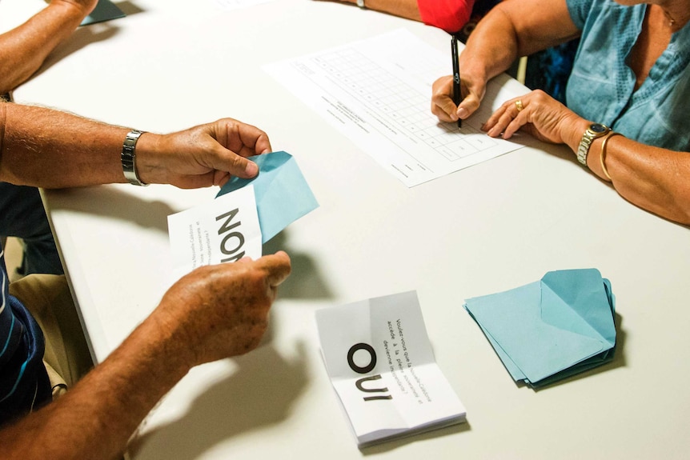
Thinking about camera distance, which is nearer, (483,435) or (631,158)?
(483,435)

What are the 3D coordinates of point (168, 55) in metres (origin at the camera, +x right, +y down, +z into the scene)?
(-0.42, -0.42, 1.34)

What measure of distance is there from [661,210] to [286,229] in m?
0.59

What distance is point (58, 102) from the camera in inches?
46.8

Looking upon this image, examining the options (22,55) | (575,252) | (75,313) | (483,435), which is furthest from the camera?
(22,55)

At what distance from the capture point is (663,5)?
1006 mm

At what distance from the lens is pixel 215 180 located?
919 millimetres

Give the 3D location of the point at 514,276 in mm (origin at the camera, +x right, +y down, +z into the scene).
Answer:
(238, 65, 787)

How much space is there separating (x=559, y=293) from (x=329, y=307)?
303 mm

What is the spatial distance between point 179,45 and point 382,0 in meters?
0.54

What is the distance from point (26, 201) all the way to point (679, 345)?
4.64 ft

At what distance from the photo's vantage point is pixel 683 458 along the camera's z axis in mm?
590

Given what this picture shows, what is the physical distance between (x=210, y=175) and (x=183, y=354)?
364 millimetres

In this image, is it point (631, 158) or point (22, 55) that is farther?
point (22, 55)

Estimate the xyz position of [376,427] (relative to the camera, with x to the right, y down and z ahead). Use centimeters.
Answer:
(3, 21, 60)

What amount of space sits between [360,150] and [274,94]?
281 mm

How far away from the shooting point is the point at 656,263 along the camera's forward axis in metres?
0.81

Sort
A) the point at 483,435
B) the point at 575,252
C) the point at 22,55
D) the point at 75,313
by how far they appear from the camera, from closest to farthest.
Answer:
the point at 483,435 < the point at 575,252 < the point at 75,313 < the point at 22,55

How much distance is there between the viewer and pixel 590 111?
47.2 inches

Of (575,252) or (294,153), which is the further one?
(294,153)

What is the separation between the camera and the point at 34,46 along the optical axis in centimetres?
127

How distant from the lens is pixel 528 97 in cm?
107

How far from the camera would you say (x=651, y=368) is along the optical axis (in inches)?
26.6
